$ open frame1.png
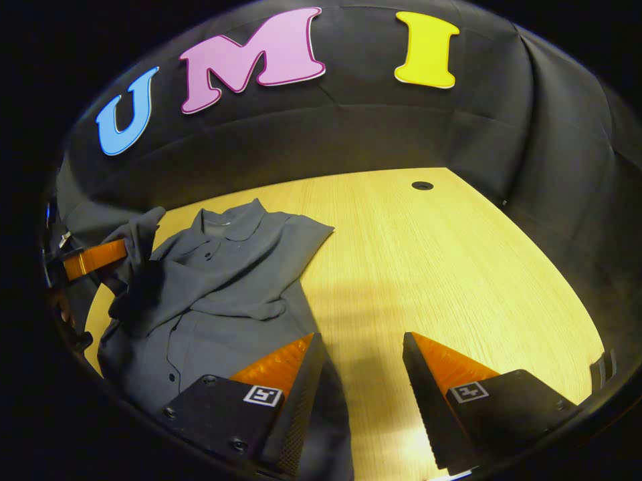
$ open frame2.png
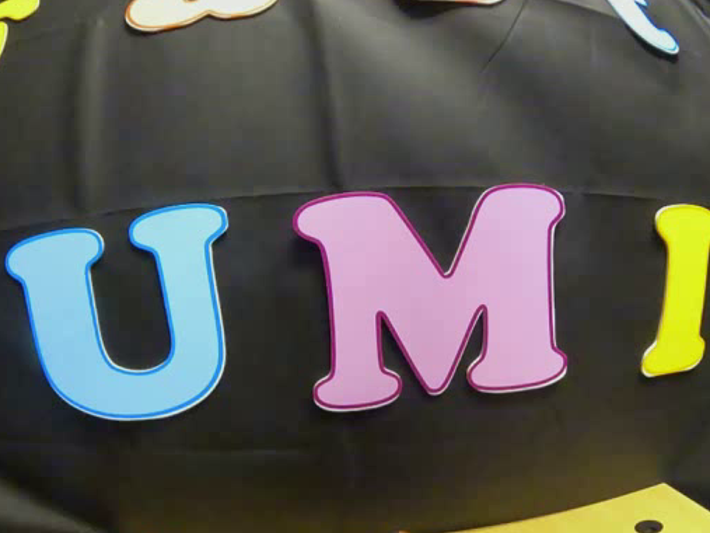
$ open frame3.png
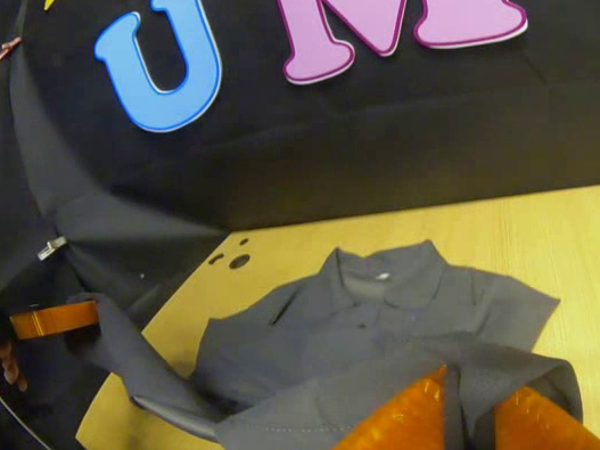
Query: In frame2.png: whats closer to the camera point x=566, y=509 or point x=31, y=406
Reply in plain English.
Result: Point x=31, y=406, by the look of it.
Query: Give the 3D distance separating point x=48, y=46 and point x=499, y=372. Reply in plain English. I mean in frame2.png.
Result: 89.8cm
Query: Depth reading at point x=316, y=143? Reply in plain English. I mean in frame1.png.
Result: Close to 51.0cm.
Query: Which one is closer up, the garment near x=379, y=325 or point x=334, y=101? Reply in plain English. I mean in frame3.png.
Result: the garment near x=379, y=325
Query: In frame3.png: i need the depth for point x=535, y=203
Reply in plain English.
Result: Around 51.8cm.
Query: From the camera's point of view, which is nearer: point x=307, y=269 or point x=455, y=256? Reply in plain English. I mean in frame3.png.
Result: Point x=455, y=256 is closer to the camera.
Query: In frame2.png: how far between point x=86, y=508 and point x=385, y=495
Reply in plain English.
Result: Close to 52.3cm.
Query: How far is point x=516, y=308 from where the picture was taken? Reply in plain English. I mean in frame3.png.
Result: Approximately 33.7cm.
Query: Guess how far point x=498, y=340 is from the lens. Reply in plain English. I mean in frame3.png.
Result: Point x=498, y=340 sits about 32.1cm away.
